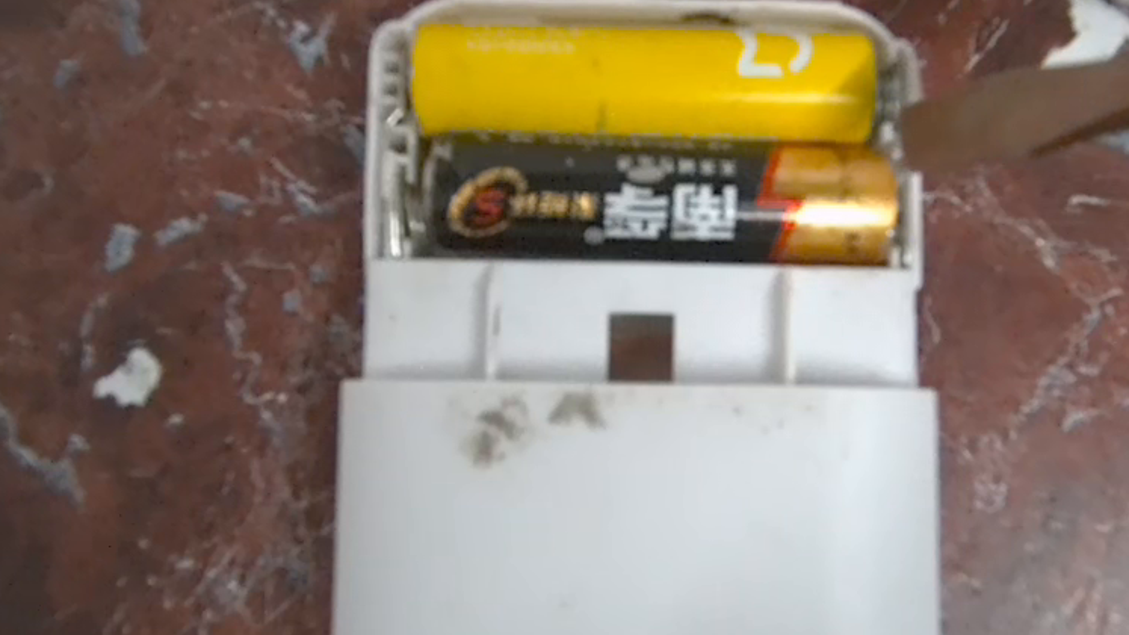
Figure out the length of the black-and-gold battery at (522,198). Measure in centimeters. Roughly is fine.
4
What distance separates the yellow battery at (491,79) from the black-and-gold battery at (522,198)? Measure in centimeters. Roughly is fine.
1
